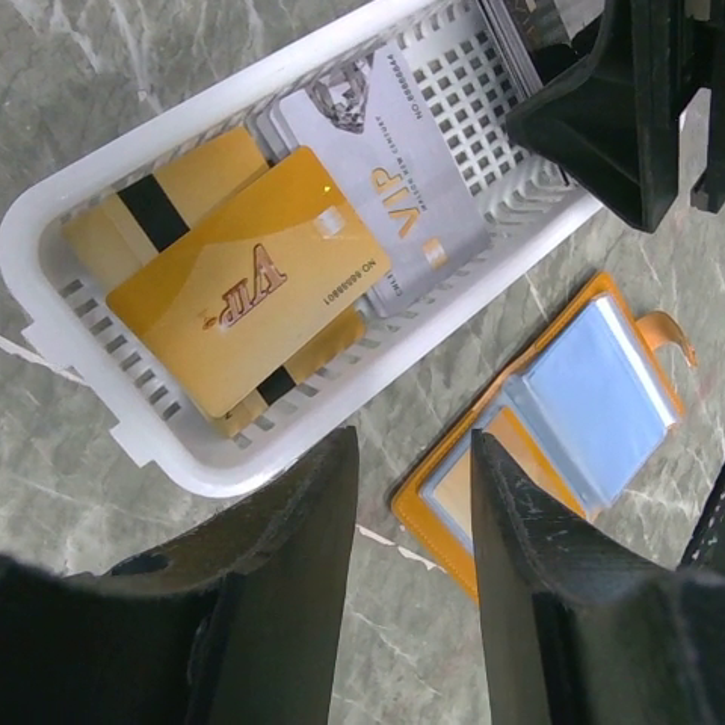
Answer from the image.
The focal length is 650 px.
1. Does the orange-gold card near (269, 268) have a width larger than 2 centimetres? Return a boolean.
true
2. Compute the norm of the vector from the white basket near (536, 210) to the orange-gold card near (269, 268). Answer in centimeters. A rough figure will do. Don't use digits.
twelve centimetres
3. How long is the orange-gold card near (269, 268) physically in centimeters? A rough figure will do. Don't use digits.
eight centimetres
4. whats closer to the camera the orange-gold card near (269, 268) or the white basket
the orange-gold card
